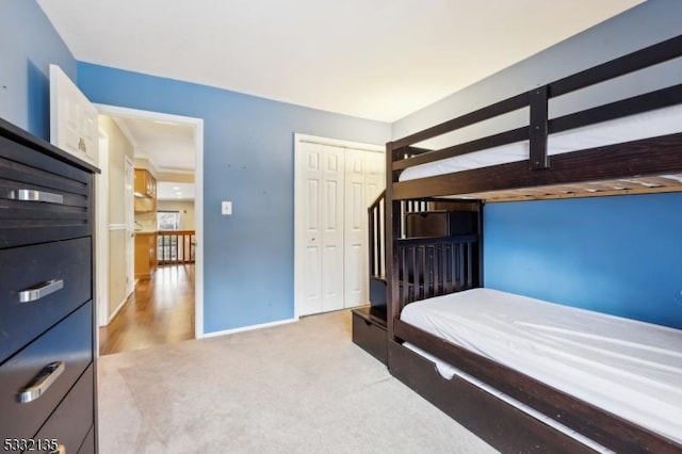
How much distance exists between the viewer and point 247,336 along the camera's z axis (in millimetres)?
2807

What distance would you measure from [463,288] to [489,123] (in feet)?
4.88

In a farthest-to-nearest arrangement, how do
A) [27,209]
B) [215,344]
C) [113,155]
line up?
[113,155] > [215,344] > [27,209]

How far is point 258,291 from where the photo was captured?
9.99ft

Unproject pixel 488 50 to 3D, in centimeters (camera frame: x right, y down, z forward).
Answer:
(112, -134, 226)

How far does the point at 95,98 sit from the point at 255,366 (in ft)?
8.20

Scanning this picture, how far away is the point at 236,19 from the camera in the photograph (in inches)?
75.4

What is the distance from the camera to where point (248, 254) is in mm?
3004

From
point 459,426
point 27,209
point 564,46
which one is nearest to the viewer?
point 27,209

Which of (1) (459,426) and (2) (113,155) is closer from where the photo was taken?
(1) (459,426)

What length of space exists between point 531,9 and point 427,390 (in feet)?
7.82

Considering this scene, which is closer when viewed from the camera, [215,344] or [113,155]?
[215,344]

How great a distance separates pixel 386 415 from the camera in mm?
1639

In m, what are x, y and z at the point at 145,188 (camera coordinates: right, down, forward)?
(-3.75, -0.75, 5.68)

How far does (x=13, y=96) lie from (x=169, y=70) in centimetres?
120

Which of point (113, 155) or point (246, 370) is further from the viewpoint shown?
point (113, 155)

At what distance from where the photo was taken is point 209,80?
2699 mm

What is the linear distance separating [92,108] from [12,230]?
2257 millimetres

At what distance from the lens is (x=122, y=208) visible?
3.87 meters

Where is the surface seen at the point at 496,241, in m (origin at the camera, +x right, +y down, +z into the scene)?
(1.35, 0.12, 2.58)

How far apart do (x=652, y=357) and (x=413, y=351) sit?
3.55ft

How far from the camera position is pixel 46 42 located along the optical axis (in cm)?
187

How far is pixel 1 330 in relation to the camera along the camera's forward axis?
1.85 feet
